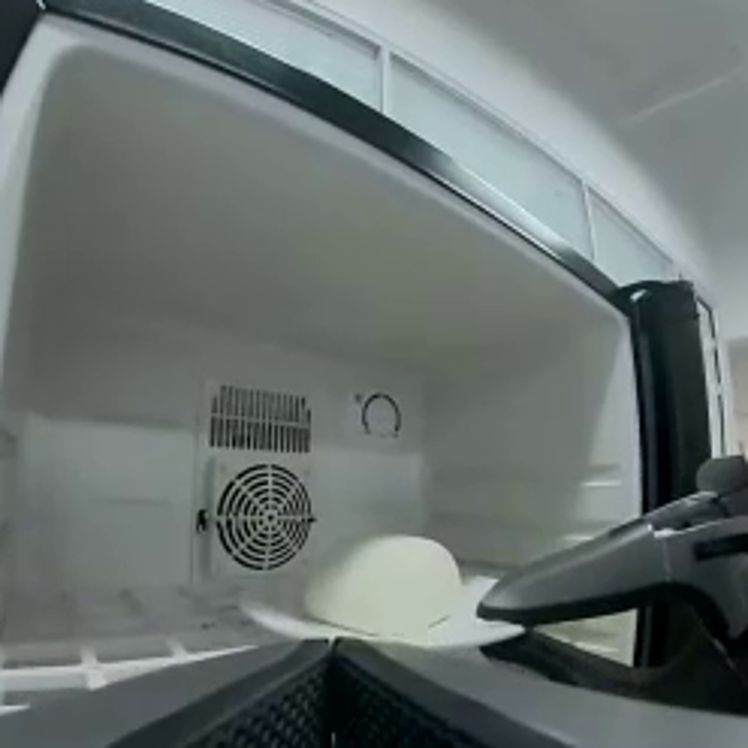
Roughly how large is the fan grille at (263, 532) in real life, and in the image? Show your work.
Real span ≈ 7.7 cm
Edge pixels: (263, 465), (263, 571)
Span in pixels = 571 - 465 = 106 px
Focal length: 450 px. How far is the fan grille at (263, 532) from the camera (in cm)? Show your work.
Distance from the camera = focal length * real span / span in pixels = 450 * 7.7 / 106 = 32.7 cm
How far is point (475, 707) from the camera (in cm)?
7.1
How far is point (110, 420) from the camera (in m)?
0.275
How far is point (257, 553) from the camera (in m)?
0.318
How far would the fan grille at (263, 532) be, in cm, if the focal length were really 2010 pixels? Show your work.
Distance from the camera = focal length * real span / span in pixels = 2010 * 7.7 / 106 = 146.0 cm
